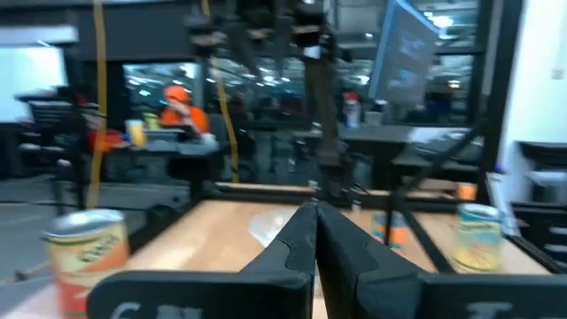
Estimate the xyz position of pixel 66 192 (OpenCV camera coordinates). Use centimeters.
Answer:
(-244.4, 33.7, 316.3)

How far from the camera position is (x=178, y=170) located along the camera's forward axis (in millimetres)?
2236

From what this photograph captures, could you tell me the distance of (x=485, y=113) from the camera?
662 millimetres

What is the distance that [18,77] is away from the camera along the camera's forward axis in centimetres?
334.4

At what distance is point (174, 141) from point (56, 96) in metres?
1.174

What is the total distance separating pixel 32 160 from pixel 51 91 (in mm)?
655

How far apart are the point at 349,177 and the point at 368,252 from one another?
0.710 metres

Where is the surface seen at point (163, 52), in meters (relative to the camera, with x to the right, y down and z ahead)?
(-1.372, -1.228, 3.188)

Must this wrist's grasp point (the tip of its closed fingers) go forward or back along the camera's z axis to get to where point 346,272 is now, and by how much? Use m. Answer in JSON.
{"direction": "back", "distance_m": 0.044}

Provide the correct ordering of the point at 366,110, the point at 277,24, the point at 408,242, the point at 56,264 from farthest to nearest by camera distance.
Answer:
the point at 366,110
the point at 408,242
the point at 277,24
the point at 56,264

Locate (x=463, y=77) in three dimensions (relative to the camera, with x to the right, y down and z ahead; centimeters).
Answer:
(197.7, -94.6, 316.4)

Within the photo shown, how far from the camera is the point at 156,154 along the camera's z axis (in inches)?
82.52

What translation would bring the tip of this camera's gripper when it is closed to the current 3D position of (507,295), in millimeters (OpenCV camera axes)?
(17, -2, -74)

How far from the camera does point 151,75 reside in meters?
3.427

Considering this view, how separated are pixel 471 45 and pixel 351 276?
12.462 ft

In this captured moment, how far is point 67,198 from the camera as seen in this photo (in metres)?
3.152

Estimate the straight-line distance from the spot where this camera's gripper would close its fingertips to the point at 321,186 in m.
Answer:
0.683

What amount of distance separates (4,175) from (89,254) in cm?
484.6

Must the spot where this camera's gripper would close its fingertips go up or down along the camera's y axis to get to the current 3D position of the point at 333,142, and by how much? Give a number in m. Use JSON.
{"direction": "up", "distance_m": 0.068}

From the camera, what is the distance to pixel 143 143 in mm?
2197

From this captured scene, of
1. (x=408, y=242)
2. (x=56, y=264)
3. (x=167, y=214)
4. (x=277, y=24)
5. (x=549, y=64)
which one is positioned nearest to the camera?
(x=56, y=264)

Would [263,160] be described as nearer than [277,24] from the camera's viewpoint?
No

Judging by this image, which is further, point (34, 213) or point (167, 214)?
point (34, 213)

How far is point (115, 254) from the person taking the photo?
302 millimetres

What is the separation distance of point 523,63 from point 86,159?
4.041m

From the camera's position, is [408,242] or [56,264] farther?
[408,242]

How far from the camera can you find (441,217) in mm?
699
